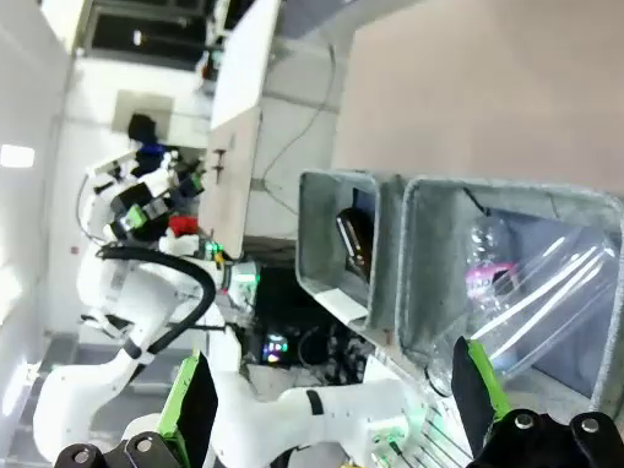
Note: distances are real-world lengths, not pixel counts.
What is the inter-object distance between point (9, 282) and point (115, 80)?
263.0 cm

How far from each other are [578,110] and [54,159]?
5.374 meters

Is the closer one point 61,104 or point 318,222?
point 318,222

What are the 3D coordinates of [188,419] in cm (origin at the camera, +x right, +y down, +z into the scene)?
(-3.4, 5.0, 11.0)

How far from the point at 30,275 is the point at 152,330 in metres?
4.351

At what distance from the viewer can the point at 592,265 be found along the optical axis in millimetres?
373

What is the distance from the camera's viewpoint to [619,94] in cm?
35.4

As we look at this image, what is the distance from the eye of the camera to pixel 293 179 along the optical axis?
2.075 meters

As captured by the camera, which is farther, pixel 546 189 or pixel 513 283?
pixel 513 283

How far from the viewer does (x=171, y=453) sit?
88mm

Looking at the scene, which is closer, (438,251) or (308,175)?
(438,251)

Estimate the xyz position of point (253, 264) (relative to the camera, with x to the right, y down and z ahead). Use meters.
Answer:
(-0.252, 0.128, 1.899)

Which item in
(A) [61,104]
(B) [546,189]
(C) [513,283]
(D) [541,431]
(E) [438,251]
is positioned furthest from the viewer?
(A) [61,104]

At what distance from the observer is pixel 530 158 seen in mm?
468

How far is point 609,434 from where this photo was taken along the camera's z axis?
0.258ft

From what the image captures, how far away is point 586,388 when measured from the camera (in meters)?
0.355

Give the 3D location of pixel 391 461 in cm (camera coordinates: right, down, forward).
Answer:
(16.2, 46.2, 81.9)

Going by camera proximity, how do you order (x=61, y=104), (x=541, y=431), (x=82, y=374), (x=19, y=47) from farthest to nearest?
(x=61, y=104)
(x=19, y=47)
(x=82, y=374)
(x=541, y=431)

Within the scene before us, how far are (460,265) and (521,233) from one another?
0.309 ft

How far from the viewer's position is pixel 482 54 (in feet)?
1.811

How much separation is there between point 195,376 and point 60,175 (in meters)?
5.416

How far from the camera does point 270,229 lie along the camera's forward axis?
2.105 meters

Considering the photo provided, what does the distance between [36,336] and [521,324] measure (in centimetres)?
507.9
